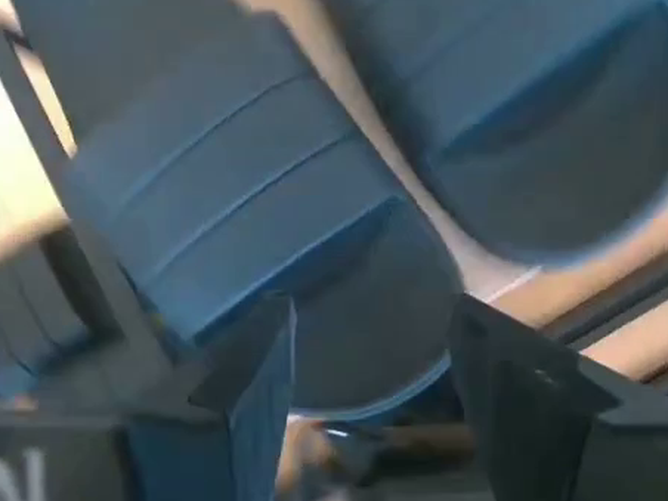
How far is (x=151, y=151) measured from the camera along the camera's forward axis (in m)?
0.147

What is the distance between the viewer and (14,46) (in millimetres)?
182

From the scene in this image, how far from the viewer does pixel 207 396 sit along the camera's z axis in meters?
0.063

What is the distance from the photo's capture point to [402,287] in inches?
6.21

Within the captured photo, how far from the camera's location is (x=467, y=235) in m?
0.168

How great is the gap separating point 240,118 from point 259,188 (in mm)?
23

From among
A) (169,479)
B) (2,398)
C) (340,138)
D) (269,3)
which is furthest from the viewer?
(2,398)

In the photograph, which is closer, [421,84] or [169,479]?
[169,479]

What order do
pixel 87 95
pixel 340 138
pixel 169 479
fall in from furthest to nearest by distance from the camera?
pixel 87 95 > pixel 340 138 > pixel 169 479

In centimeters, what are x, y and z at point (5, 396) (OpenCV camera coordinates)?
(-21.9, 9.7, 31.1)

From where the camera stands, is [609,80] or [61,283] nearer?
[609,80]

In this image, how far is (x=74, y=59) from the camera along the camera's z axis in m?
0.172

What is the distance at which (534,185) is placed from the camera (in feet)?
0.509

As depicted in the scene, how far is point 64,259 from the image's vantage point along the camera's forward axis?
0.342m

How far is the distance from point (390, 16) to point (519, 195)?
0.229 feet

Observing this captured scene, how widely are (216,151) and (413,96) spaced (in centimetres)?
6.3

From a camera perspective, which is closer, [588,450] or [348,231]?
[588,450]

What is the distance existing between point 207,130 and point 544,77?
0.101 meters

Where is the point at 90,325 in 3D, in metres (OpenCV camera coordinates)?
(-0.168, 0.052, 0.326)

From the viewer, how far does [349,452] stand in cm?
30.6

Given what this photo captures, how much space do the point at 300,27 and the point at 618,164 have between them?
0.436 ft

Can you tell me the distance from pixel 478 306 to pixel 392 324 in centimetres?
6.1

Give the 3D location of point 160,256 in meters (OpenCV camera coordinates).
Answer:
(-0.054, 0.002, 0.146)
